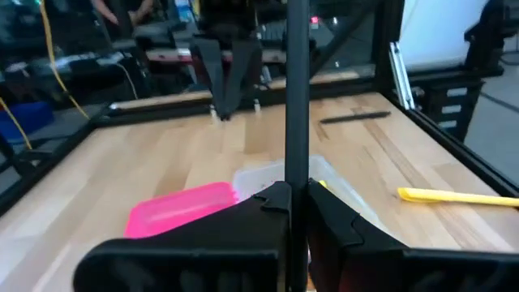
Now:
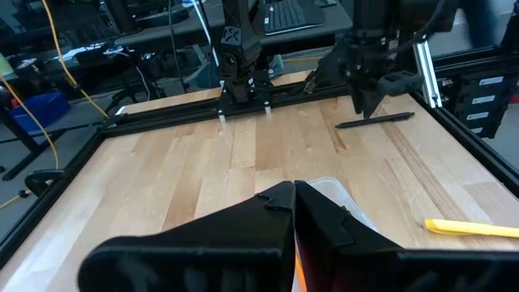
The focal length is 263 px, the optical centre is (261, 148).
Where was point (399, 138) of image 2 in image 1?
[377, 131]
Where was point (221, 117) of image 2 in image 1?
[213, 112]
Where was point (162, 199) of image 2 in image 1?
[151, 178]
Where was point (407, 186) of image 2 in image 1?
[383, 167]
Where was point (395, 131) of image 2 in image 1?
[373, 126]
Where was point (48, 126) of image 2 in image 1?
[30, 134]
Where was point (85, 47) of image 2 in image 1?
[79, 55]
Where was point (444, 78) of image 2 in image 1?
[417, 87]
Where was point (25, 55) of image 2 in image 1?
[15, 61]
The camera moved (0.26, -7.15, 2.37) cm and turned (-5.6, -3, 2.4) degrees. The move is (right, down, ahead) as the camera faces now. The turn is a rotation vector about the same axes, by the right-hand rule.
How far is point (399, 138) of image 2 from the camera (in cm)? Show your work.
Same point in image 1: (377, 131)
Lens distortion: small
Corrected for the turn = (377, 131) rotated by (5.6, 3, -2.4) degrees = (394, 99)
Parallax in y = 99 - 138 = -39 px
Pixels from centre = 99 - 148 = -49 px
Depth = (focal length × move down - pixels from centre × move ahead) / parallax = (263 × (-7.15) - (-49) × 2.37) / (-39) = (-1880.45 - (-116.13)) / (-39) = -1764.32 / (-39) = 45.2 cm
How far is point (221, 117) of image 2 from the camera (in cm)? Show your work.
Same point in image 1: (213, 112)
Lens distortion: small
Corrected for the turn = (213, 112) rotated by (5.6, 3, -2.4) degrees = (224, 88)
Parallax in y = 88 - 117 = -29 px
Pixels from centre = 88 - 148 = -60 px
Depth = (focal length × move down - pixels from centre × move ahead) / parallax = (263 × (-7.15) - (-60) × 2.37) / (-29) = (-1880.45 - (-142.2)) / (-29) = -1738.25 / (-29) = 59.9 cm
